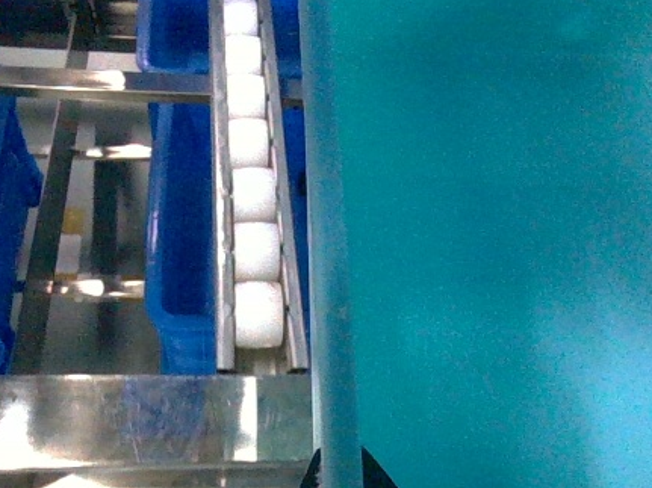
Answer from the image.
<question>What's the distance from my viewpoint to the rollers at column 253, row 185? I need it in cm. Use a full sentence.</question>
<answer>From where the picture was taken, the rollers at column 253, row 185 is about 33.3 cm away.</answer>
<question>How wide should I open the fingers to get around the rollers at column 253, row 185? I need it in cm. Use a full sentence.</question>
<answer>To fit around the rollers at column 253, row 185, the fingers should spread 2.2 cm.</answer>
